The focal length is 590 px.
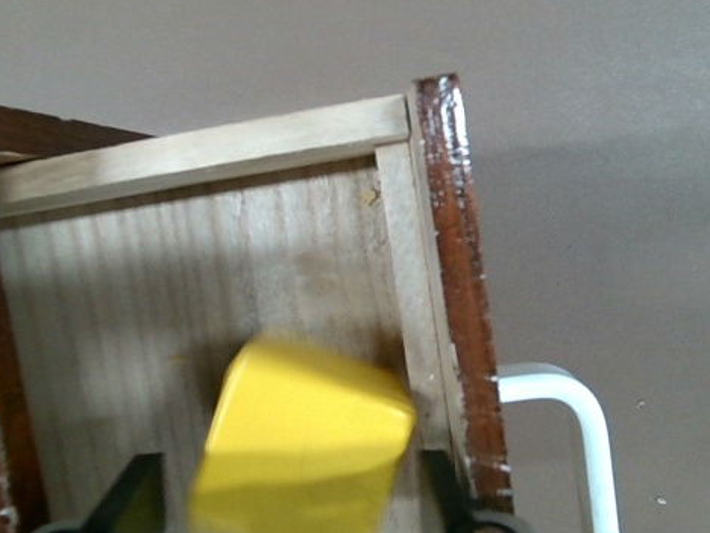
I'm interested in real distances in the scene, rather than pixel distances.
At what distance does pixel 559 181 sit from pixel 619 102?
0.156ft

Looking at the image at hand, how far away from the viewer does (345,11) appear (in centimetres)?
30.1

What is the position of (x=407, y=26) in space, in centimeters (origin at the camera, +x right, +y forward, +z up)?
(2.7, 29.9, 12.2)

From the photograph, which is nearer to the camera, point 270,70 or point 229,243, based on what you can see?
point 229,243

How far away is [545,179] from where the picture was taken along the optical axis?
0.992ft

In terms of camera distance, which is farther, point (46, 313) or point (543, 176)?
point (543, 176)

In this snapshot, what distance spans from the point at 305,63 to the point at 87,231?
0.577ft

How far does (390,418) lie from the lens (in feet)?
0.454

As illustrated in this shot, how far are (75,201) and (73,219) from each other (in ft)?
0.036

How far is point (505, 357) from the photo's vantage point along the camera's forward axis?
0.317 m

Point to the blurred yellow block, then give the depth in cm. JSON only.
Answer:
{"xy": [299, 451], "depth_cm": 14.0}

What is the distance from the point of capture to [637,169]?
297 millimetres

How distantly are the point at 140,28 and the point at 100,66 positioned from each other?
3.1cm

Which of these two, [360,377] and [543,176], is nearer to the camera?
[360,377]

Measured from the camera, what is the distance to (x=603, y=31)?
29.0 centimetres

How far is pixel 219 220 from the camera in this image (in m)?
0.168

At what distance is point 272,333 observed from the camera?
0.563 feet

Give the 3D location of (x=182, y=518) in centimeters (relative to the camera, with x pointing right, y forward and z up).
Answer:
(-5.3, 17.7, -7.7)
